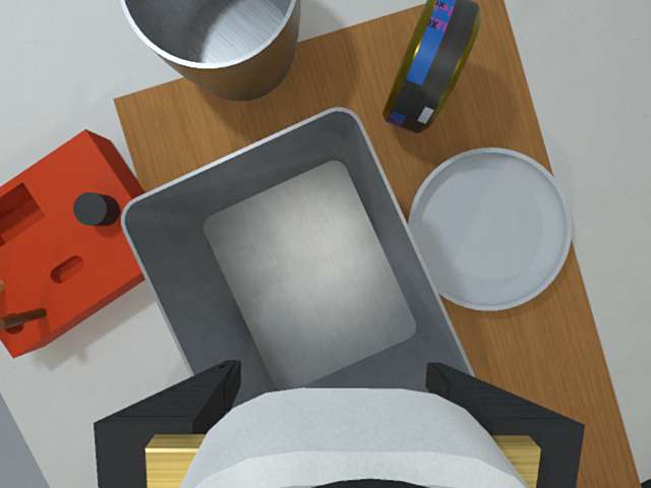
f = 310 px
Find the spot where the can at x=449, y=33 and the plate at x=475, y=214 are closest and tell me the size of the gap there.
3.1cm
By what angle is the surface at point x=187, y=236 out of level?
90 degrees
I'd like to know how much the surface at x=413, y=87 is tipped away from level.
49 degrees
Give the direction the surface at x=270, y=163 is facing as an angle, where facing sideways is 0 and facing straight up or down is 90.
0 degrees
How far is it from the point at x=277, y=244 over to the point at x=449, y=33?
18.9cm
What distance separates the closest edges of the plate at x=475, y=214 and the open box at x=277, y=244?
1.5cm
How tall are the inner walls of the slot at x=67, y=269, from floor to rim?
0.7cm
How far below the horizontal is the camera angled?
89 degrees
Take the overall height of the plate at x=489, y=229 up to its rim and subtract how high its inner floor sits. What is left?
1.2cm
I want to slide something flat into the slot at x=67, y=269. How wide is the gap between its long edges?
1.3cm
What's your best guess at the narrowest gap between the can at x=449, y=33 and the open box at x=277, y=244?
3.6cm
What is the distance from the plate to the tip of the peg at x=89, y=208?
1.5cm
